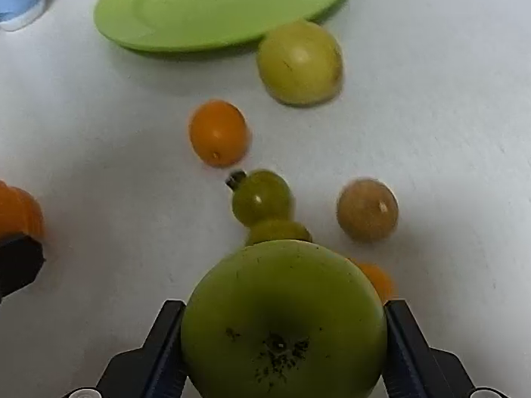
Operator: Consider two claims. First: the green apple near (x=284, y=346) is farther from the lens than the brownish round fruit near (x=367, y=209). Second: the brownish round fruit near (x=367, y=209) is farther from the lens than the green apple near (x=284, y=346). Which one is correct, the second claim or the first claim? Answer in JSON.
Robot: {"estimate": "the second claim"}
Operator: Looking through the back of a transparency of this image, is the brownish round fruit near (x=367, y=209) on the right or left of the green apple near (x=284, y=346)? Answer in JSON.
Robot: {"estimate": "left"}
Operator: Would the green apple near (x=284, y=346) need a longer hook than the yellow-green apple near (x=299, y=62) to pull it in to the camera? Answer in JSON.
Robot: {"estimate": "no"}
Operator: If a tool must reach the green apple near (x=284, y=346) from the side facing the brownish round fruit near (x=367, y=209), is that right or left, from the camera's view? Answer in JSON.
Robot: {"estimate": "right"}
